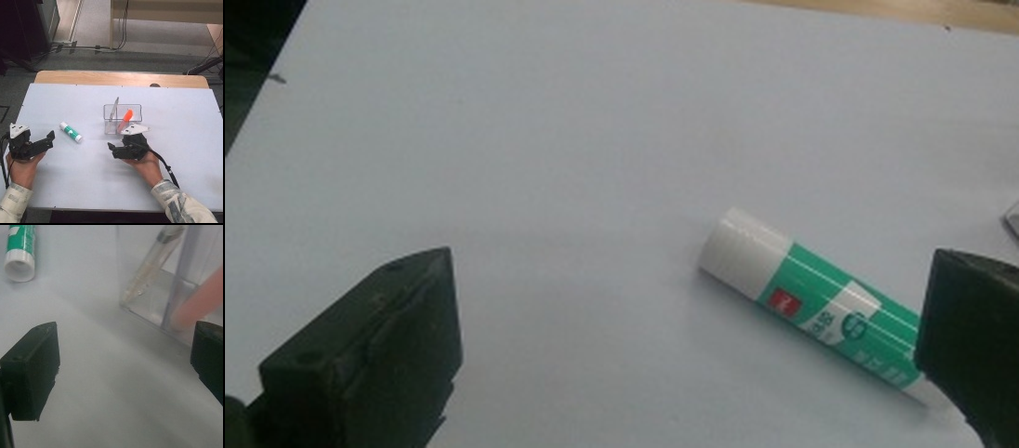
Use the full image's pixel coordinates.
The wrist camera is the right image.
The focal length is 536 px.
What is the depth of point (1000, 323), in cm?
7.9
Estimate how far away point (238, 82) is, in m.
1.175
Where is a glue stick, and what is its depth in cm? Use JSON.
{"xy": [818, 305], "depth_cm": 18.0}
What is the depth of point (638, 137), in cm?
24.8
